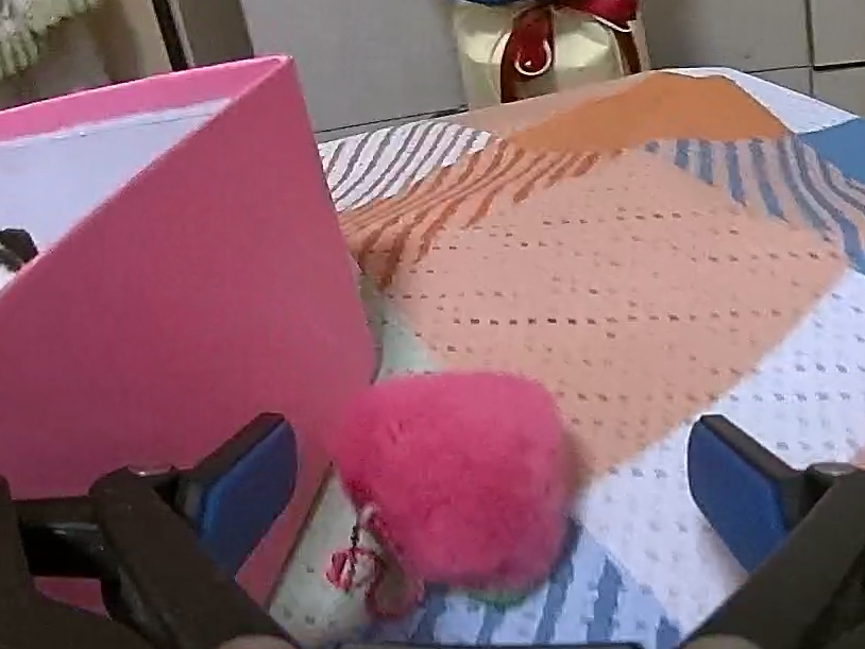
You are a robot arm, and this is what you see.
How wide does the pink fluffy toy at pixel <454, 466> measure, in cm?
roughly 5.4 cm
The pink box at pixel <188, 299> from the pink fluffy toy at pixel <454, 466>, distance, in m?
They're about 0.070 m apart.
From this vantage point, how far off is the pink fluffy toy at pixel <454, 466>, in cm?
Estimated at 17.5 cm.
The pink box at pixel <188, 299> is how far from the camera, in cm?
It's roughly 16.3 cm from the lens.
